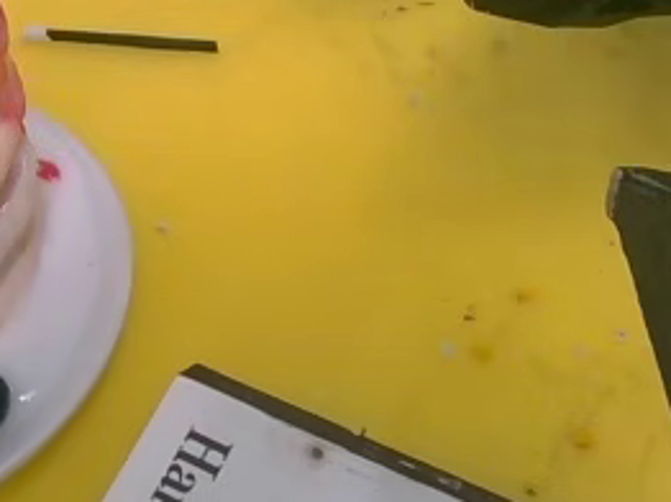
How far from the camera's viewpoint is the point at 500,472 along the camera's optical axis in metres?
0.209

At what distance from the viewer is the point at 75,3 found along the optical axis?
0.291m

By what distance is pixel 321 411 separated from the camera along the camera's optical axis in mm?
213

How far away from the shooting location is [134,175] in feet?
0.814

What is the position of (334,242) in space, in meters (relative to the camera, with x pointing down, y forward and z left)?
(-0.002, 0.240, 0.001)

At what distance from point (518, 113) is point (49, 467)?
15.1cm

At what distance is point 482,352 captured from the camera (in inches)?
8.81

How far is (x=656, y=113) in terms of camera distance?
0.909 ft

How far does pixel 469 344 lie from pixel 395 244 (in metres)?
0.030

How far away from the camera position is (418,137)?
264 millimetres

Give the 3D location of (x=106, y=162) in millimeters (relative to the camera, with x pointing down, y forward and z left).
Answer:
(-22, 250, 58)

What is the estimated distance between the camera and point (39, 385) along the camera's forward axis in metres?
0.197

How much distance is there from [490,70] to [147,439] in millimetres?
147

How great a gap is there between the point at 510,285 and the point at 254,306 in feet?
0.188

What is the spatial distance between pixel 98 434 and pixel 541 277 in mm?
104

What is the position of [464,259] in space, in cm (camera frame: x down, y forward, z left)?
(0.1, 23.9, -2.9)

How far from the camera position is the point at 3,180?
181mm
